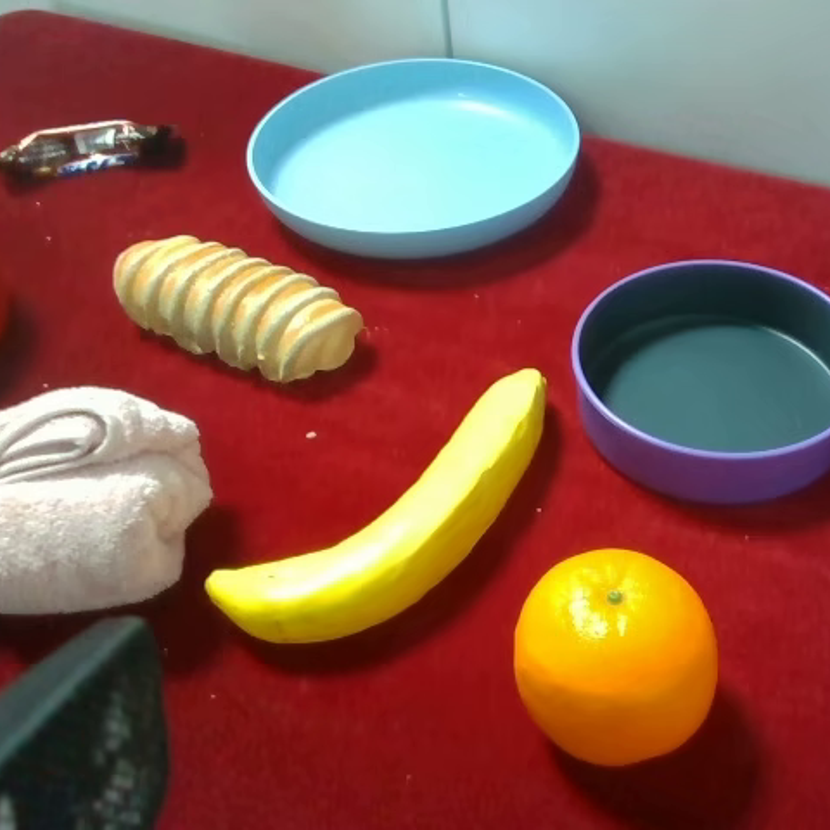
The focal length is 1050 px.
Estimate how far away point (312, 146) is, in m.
0.713
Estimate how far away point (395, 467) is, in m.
0.514
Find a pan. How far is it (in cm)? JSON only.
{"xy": [725, 376], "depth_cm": 55.1}
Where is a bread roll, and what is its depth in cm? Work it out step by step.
Position in the image: (229, 303)
Endpoints: (114, 265), (351, 348)
Size in pixels = sqrt((351 - 114)^2 + (348 - 265)^2) = 251 px
True size: about 14.1 cm
Distance = focal length * true size / size in pixels = 1050 * 14.1 / 251 = 59.0 cm
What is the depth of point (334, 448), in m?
0.524
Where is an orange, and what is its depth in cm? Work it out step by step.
Position in the image: (618, 656)
Endpoints: (615, 549), (615, 765)
Size in pixels = 765 - 549 = 216 px
True size: about 7.7 cm
Distance = focal length * true size / size in pixels = 1050 * 7.7 / 216 = 37.4 cm
